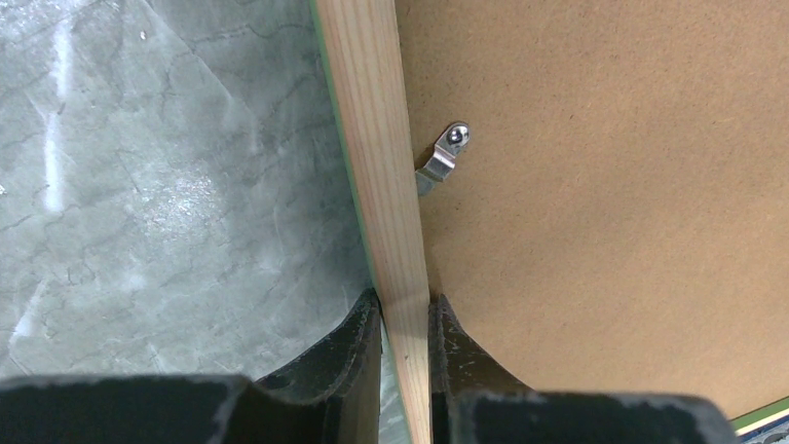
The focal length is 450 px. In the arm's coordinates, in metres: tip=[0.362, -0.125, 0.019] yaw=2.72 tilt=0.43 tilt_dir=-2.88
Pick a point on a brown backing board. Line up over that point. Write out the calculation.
Brown backing board: pixel (643, 216)
Going straight down, the gripper lands at: (411, 301)
Gap right in the picture ≈ 0.086 m
Gap up in the picture ≈ 0.019 m
Picture right, in the arm's axes = (cos(yaw), sin(yaw)) = (cos(2.72), sin(2.72)) = (-0.912, 0.409)
Picture up, in the arm's axes = (-sin(yaw), cos(yaw)) = (-0.409, -0.912)
Move = gap right * picture right + gap up * picture up = 0.086 * (-0.912, 0.409) + 0.019 * (-0.409, -0.912) = (-0.086, 0.018) m
New position = tip + move = (0.362, -0.125) + (-0.086, 0.018) = (0.276, -0.107) m
Length of the move = sqrt((-0.086)^2 + 0.018^2) = 0.088 m
Lined up before moving (within 0.02 m)? 0.088 >= 0.02, so no
